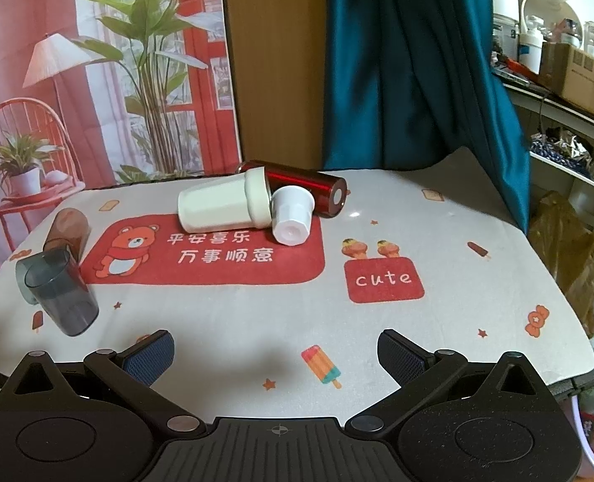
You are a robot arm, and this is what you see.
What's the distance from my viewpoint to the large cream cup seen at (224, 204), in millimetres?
420mm.
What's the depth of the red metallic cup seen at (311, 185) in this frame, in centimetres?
46.0cm.
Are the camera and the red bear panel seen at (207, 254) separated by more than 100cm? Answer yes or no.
No.
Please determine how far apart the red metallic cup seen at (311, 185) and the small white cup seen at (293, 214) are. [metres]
0.076m.
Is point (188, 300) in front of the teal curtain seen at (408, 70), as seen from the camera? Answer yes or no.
Yes.
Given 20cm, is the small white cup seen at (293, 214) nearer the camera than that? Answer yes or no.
No.
